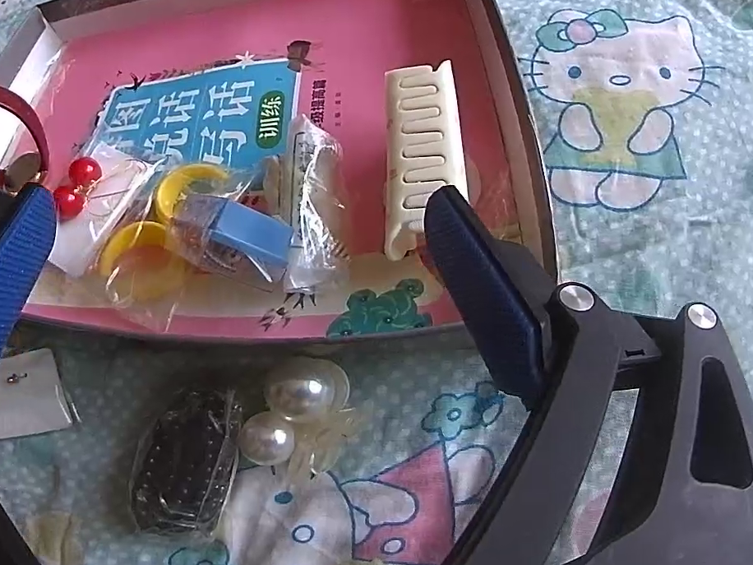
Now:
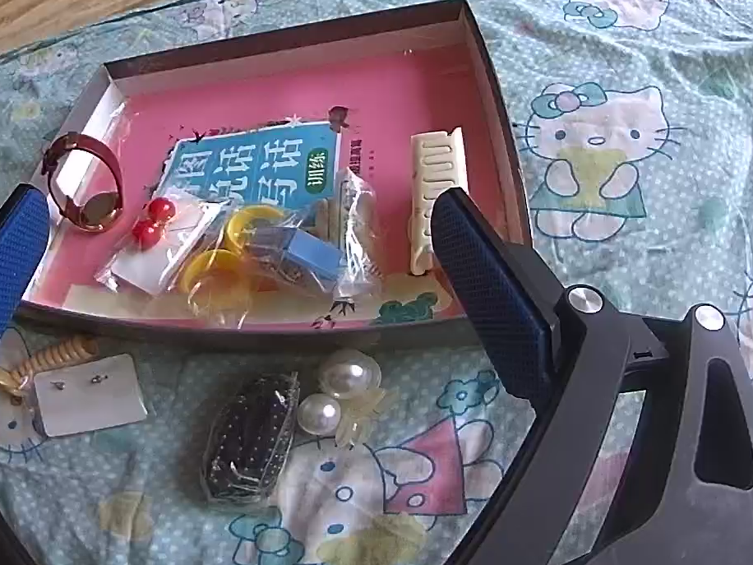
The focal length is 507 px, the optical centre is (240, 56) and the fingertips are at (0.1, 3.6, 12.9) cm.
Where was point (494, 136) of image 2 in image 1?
[492, 72]
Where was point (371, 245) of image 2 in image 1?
[335, 217]
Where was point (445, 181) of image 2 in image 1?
[430, 133]
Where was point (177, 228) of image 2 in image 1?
[101, 194]
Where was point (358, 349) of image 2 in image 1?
[316, 356]
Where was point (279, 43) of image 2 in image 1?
out of view
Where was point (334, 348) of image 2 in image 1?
[287, 353]
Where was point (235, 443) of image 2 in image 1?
[165, 469]
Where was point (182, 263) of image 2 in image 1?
[107, 238]
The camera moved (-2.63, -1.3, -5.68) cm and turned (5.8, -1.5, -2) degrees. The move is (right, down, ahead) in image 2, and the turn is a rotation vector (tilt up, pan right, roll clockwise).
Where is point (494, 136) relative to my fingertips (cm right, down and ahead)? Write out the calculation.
Match in image 1: (492, 72)
Lens distortion: too large to triangulate
Depth ≈ 25.6 cm
Right of the camera ≈ 14.3 cm
Down from the camera ≈ 4.5 cm
From the fingertips = (right, down, depth) - fingertips = (14.3, 4.5, 25.6) - (0.1, 3.6, 12.9) = (14.2, 0.9, 12.7) cm
Would the fingertips close on that exact spot? no
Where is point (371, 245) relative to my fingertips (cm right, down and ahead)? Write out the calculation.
Match in image 1: (335, 217)
Lens distortion: too large to triangulate
Depth ≈ 22.8 cm
Right of the camera ≈ 6.4 cm
Down from the camera ≈ 9.2 cm
From the fingertips = (right, down, depth) - fingertips = (6.4, 9.2, 22.8) - (0.1, 3.6, 12.9) = (6.3, 5.6, 9.9) cm
Would the fingertips close on that exact spot? no
